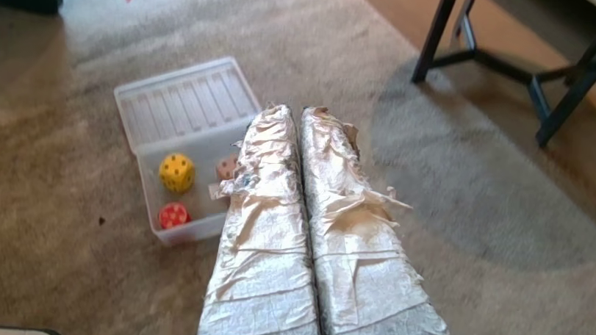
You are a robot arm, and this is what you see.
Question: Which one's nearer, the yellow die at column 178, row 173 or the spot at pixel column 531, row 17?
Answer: The yellow die at column 178, row 173

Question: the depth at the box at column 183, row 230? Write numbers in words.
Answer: Seventy-five centimetres

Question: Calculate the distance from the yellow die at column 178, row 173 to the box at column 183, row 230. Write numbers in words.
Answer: Twelve centimetres

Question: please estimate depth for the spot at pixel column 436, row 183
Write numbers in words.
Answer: Ninety-two centimetres

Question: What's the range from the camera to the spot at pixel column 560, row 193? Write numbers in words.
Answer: Ninety-four centimetres

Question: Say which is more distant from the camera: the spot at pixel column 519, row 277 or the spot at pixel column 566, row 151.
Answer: The spot at pixel column 566, row 151

